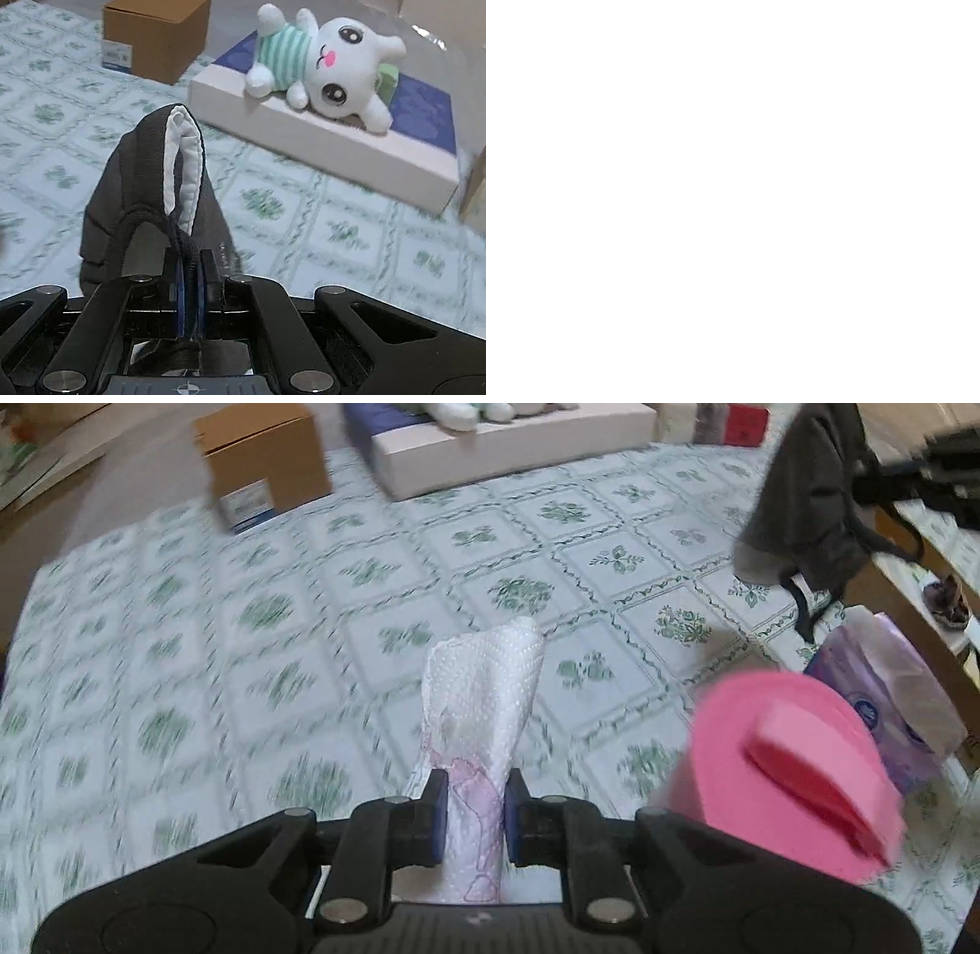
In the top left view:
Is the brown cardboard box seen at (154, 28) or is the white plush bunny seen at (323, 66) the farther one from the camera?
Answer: brown cardboard box
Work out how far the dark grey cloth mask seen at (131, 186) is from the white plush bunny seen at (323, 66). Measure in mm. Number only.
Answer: 372
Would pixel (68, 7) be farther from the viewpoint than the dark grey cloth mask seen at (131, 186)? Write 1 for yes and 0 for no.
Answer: 1
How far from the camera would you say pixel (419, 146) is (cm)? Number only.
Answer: 49
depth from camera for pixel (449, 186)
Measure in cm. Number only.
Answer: 46
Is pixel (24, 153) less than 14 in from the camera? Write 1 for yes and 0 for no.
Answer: 0
